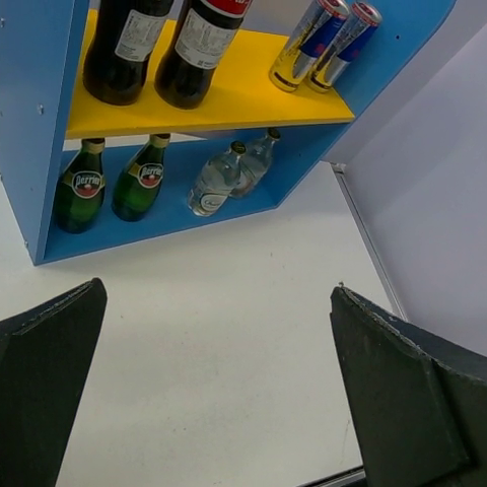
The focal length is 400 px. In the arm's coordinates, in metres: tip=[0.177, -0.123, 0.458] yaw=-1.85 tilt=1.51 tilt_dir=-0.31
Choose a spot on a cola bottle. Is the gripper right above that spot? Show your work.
Cola bottle: at (208, 24)
Where the gripper would land: (55, 449)
Gap right in the picture ~ 0.007 m
Gap up in the picture ~ 0.336 m
Picture right, in the arm's axes = (cos(yaw), sin(yaw)) = (cos(-1.85), sin(-1.85)) = (-0.276, -0.961)
Picture up, in the arm's axes = (-sin(yaw), cos(yaw)) = (0.961, -0.276)
Move = gap right * picture right + gap up * picture up = 0.007 * (-0.276, -0.961) + 0.336 * (0.961, -0.276) = (0.321, -0.099) m
New position = tip + move = (0.177, -0.123) + (0.321, -0.099) = (0.498, -0.222) m
Distance to move = sqrt(0.321**2 + (-0.099)**2) = 0.336 m
Lined up (within 0.02 m)? 0.336 >= 0.02, so no
